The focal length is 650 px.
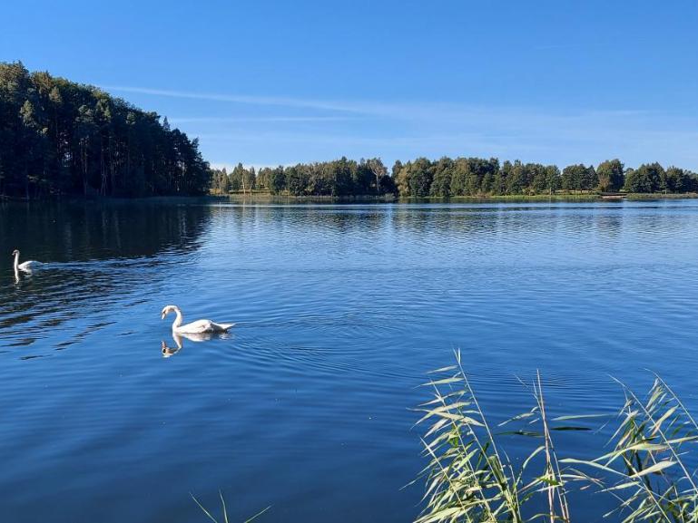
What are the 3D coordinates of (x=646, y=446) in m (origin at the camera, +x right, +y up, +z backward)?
(2.04, -1.28, -4.73)

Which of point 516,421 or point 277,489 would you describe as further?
point 516,421

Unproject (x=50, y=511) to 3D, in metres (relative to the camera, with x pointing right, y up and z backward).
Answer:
(-3.32, -2.80, -6.87)

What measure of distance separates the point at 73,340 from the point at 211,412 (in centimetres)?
604

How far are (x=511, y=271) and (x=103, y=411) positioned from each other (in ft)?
68.2

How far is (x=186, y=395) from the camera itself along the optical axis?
10951 millimetres

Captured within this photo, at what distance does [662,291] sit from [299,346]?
48.3 ft

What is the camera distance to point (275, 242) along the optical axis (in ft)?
131

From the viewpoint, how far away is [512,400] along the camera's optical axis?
11.2m

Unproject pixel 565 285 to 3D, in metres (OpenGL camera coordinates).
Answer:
(7.65, -0.88, -24.17)

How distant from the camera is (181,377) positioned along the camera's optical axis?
1201cm

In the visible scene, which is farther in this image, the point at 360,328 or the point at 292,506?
the point at 360,328

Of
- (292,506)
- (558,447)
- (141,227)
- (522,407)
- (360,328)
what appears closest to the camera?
(292,506)

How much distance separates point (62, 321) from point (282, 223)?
142ft

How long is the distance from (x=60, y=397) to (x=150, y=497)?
409cm

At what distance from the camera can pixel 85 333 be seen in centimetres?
1521

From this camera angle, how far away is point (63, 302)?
1932 cm

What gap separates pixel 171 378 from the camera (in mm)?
11917

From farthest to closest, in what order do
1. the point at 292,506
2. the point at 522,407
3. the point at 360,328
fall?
the point at 360,328, the point at 522,407, the point at 292,506

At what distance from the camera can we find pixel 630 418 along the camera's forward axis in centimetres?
540

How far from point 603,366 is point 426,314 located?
18.6 feet

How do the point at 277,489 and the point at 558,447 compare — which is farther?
the point at 558,447

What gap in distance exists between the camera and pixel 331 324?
16.9m
